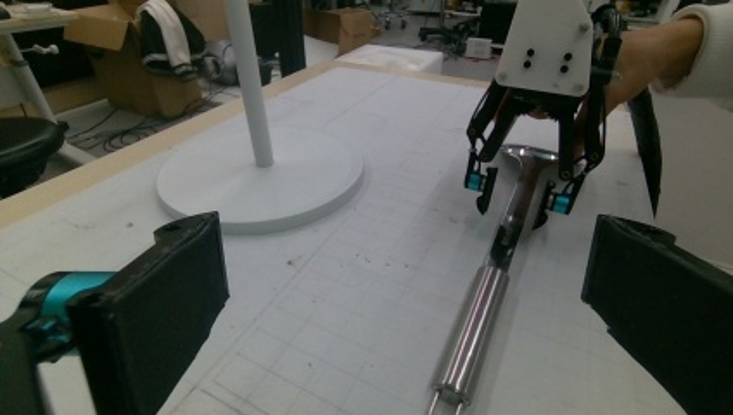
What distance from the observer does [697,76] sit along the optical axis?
0.281m

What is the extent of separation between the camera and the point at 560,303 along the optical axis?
25.8cm

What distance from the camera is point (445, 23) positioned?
4362 mm

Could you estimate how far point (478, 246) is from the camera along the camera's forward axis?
306 millimetres

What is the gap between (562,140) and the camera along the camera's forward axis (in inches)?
10.89

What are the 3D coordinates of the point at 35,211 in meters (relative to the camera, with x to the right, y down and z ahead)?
(-0.305, 0.004, 0.342)

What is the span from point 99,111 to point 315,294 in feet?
8.481

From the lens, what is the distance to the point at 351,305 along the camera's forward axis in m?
0.256

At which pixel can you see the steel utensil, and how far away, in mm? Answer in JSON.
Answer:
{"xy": [483, 303], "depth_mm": 250}

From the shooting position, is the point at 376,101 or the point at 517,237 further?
the point at 376,101

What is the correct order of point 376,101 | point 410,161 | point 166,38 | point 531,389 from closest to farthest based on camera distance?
point 531,389 → point 410,161 → point 376,101 → point 166,38

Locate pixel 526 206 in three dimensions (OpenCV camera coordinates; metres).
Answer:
(0.142, -0.001, 0.333)

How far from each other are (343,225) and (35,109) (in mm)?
1975

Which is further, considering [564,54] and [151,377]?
[564,54]

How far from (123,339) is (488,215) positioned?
12.65 inches

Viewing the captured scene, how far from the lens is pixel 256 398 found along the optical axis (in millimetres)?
203

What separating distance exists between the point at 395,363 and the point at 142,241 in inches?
9.06

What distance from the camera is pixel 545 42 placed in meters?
0.223
